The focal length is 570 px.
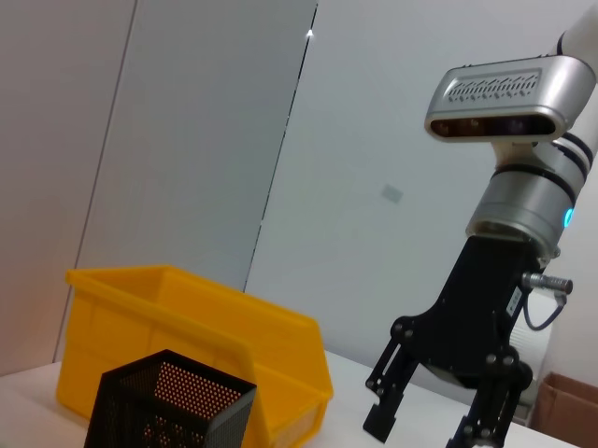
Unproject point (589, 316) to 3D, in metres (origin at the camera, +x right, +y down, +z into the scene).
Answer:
(1.386, 0.422, 2.690)

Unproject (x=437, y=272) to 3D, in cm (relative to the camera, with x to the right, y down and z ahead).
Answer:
(22.2, 6.9, 87.4)

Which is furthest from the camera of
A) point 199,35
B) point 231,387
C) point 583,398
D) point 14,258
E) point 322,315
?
point 583,398

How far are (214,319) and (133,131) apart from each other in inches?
8.62

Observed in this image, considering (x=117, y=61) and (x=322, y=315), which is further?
(x=322, y=315)

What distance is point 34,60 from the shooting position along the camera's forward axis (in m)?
0.477

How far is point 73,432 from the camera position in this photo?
0.467m

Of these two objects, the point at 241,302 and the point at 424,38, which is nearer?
the point at 241,302

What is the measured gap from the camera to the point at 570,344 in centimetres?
272.1

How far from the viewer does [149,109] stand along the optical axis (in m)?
0.626

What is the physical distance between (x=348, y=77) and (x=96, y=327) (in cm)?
60.4

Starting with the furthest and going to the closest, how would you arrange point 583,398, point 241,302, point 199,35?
point 583,398 → point 199,35 → point 241,302

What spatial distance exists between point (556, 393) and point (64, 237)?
8.472 ft

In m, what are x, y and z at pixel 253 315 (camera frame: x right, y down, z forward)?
(-0.039, 0.088, 0.564)

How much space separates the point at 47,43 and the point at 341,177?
52.8 cm

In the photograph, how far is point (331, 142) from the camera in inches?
36.55

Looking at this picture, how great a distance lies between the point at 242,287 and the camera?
3.155 ft

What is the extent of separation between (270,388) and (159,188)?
10.90 inches

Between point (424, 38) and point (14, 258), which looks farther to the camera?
point (424, 38)

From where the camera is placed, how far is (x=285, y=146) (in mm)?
952

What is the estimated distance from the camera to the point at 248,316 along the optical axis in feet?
1.857

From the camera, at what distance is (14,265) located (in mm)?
514

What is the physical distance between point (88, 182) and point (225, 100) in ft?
0.832
